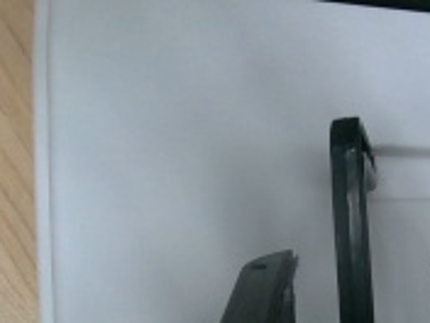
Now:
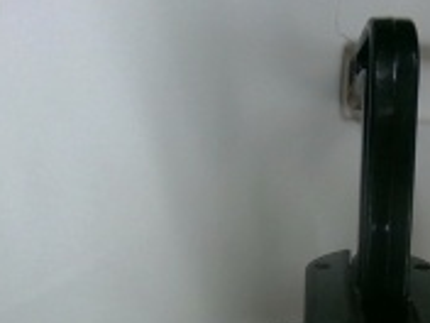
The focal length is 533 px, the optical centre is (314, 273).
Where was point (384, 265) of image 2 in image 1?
moved
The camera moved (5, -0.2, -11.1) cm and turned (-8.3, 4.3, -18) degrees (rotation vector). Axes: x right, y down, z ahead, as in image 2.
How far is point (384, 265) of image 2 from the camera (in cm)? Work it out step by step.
Same point in image 1: it moved, so can't triangulate
Depth ≈ 8.3 cm
